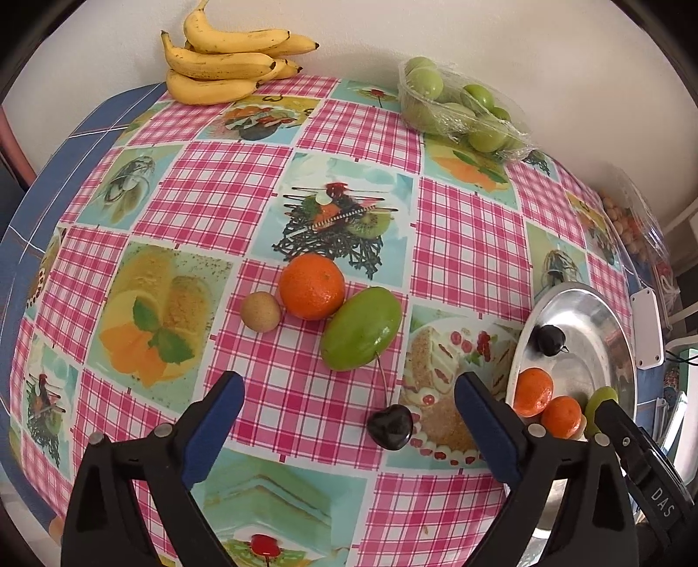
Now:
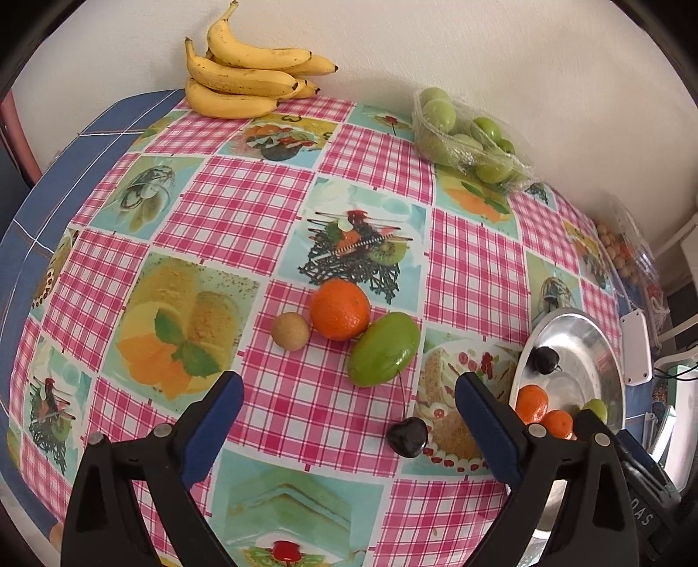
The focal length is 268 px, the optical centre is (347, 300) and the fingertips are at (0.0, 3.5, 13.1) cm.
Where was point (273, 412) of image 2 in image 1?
[246, 398]
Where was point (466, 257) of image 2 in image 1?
[459, 227]
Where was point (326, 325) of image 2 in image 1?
[294, 302]
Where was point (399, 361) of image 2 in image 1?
[378, 341]
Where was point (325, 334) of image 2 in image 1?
[295, 313]
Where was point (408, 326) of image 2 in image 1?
[387, 302]
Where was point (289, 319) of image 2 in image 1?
[258, 299]
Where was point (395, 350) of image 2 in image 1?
[373, 328]
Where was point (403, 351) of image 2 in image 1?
[382, 329]
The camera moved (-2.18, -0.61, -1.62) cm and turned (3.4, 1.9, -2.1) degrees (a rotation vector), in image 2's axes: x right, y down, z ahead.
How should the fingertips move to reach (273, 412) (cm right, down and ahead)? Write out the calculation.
Match in image 1: (246, 398)
Lens distortion: too large to triangulate
Depth by eye ≈ 16.2 cm
Right of the camera ≈ -4.9 cm
Down from the camera ≈ 7.4 cm
From the fingertips = (right, down, depth) − fingertips = (-4.9, 7.4, 16.2) − (0.0, 3.5, 13.1) = (-4.9, 3.9, 3.1) cm
If I closed now, would that point be between the fingertips? no
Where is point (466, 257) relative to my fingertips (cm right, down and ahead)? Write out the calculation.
Match in image 1: (459, 227)
Lens distortion: small
Without the rotation = (459, 227) rotated by (-3.4, -1.9, 2.1) degrees = (449, 249)
Parallax in x = 449 − 466 = -17 px
Pixels from centre = 449 − 347 = 102 px
Depth = (focal length × move right − pixels from centre × move ahead) ÷ parallax = (268 × (-2.18) − 102 × (-1.62)) ÷ (-17) = (-584.24 − (-165.24)) ÷ (-17) = -419 ÷ (-17) = 24.6 cm
Right of the camera ≈ 11.8 cm
Down from the camera ≈ -4.3 cm
From the fingertips = (right, down, depth) − fingertips = (11.8, -4.3, 24.6) − (0.0, 3.5, 13.1) = (11.8, -7.8, 11.5) cm
If I closed now, would that point be between the fingertips? no
